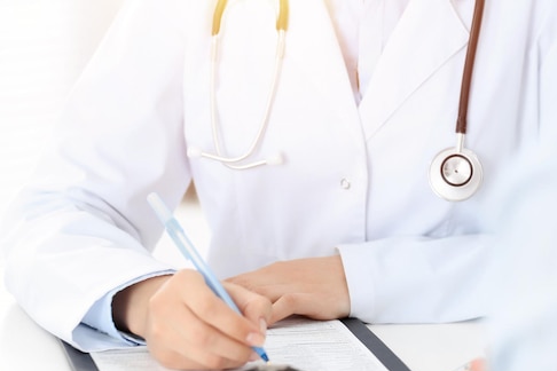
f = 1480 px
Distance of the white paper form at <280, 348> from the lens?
1.10 m
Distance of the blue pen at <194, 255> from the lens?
1.07 m
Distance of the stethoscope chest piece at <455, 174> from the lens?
1.30 m
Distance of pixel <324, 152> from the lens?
1.33 m
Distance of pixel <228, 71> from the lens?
1.36 m
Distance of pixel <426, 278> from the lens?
1.24 m
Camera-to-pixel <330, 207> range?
1.35 m
